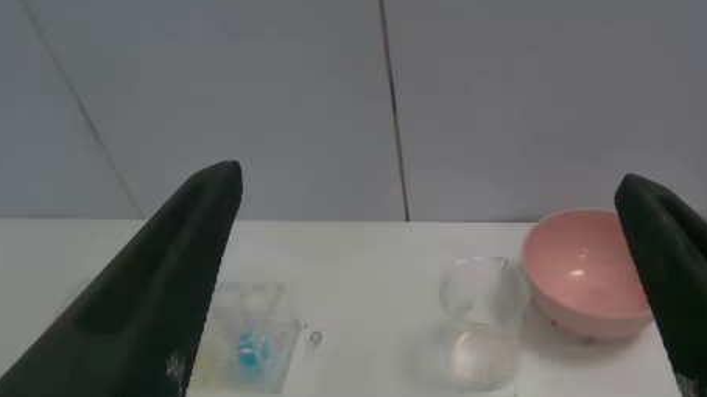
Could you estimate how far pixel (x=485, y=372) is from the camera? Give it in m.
0.476
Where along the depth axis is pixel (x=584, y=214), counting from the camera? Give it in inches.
20.8
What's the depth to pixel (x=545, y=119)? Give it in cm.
54.3
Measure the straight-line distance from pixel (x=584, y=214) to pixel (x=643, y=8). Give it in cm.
20.9
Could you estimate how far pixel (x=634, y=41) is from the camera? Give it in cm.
47.5
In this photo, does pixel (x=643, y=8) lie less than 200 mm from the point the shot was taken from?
no
